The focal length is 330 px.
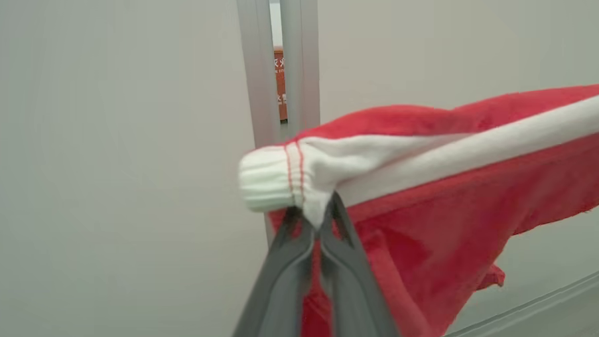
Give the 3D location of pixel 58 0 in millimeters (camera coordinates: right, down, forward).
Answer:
(-202, -141, 270)

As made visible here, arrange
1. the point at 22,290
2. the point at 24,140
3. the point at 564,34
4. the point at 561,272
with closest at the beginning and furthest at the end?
the point at 24,140 → the point at 22,290 → the point at 564,34 → the point at 561,272

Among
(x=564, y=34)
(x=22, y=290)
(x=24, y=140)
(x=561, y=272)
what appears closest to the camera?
(x=24, y=140)

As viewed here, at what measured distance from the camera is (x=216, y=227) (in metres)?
0.384

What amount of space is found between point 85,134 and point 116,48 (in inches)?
3.50

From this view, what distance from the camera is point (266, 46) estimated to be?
330 millimetres

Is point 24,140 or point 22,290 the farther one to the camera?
point 22,290

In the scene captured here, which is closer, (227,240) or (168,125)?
(168,125)

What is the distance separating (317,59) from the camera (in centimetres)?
34.8

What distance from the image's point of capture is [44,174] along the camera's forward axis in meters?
0.315

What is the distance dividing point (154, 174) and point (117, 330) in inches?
8.64

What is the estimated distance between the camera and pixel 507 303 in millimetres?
572

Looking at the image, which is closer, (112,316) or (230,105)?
(230,105)

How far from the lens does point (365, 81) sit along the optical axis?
14.58 inches

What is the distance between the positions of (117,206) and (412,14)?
1.259 ft

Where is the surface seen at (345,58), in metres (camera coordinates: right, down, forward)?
(0.051, -0.121, 0.356)

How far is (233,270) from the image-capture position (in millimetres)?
410

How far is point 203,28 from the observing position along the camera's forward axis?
0.307m

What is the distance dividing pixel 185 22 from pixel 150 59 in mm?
47

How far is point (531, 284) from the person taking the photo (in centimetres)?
57.5

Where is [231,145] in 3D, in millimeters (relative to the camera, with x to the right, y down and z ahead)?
(-74, -26, 355)

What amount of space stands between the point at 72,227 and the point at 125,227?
5.2 centimetres

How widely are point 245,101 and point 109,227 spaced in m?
0.202
